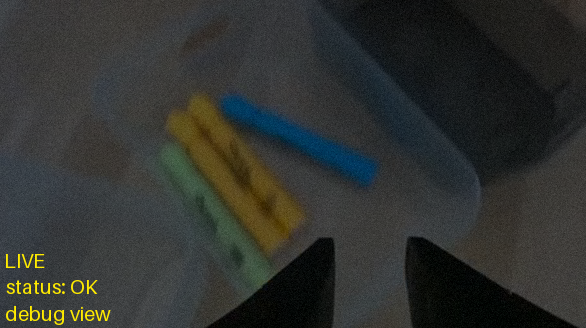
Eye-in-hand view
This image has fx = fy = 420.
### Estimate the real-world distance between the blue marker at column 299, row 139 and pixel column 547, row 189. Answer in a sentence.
The distance of the blue marker at column 299, row 139 from pixel column 547, row 189 is about 188 millimeters.

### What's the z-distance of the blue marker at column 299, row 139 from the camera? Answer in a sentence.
In camera coordinates, the blue marker at column 299, row 139 has a depth of 296 millimeters.

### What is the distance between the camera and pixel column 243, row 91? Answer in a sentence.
The z-distance from the camera to pixel column 243, row 91 is 329 millimeters.

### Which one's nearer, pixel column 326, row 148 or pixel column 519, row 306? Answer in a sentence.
In the depth comparison of pixel column 326, row 148 and pixel column 519, row 306, the closer one is pixel column 519, row 306.

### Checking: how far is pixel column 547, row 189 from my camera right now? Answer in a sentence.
The camera depth at pixel column 547, row 189 is 298 millimeters.

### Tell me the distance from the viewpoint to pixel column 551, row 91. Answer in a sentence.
The estimated depth of pixel column 551, row 91 from the camera is 318 millimeters.

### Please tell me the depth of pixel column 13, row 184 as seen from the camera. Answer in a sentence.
Along the camera's viewing axis, pixel column 13, row 184 is 310 millimeters out.

